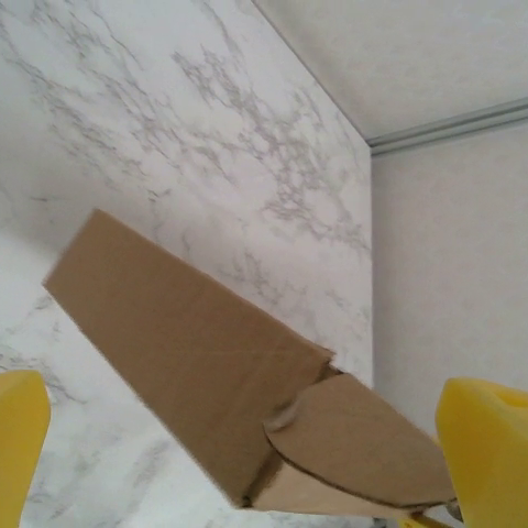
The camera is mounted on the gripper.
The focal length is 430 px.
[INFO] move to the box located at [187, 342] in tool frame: 2 cm left, 3 cm down and 5 cm forward
